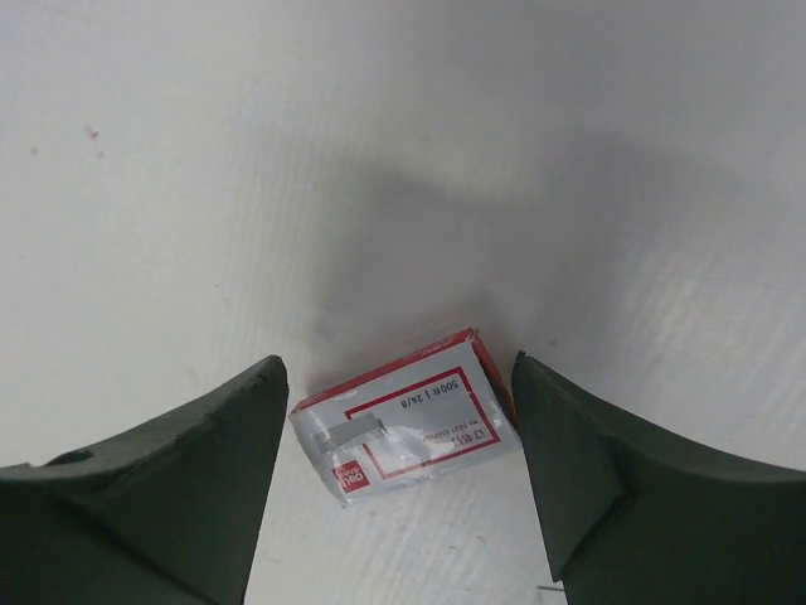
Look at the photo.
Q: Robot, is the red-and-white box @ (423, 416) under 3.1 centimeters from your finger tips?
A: Yes
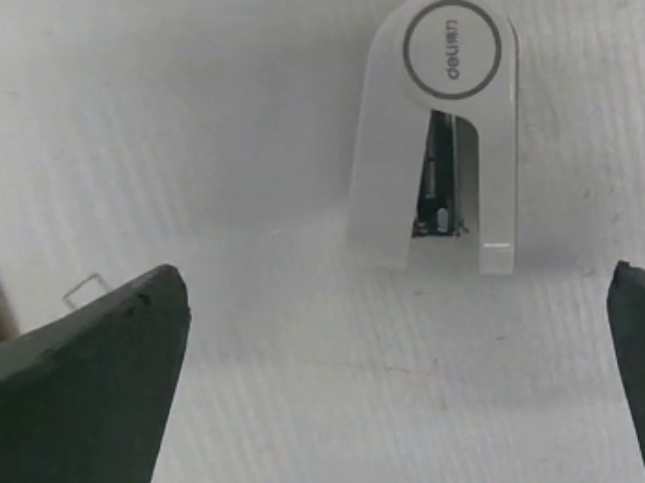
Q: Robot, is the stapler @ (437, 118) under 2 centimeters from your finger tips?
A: No
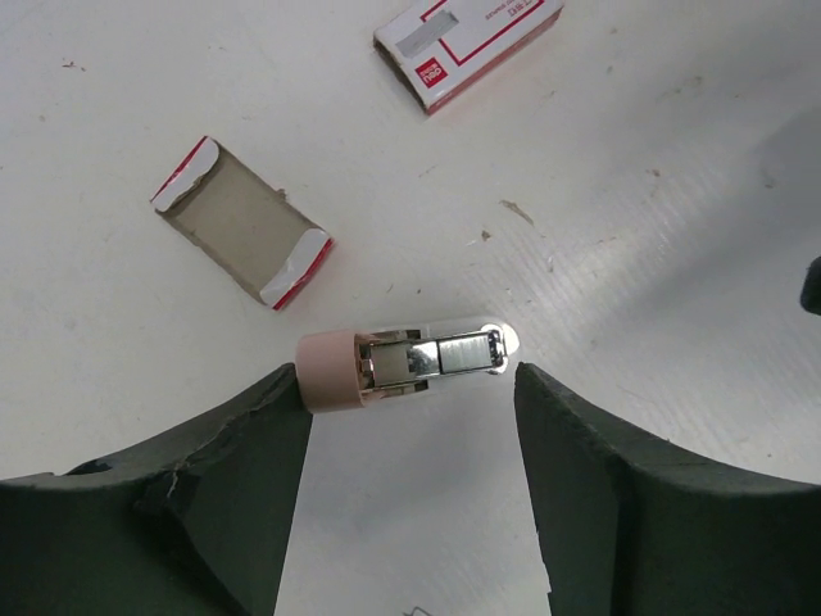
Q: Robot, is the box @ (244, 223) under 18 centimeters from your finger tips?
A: Yes
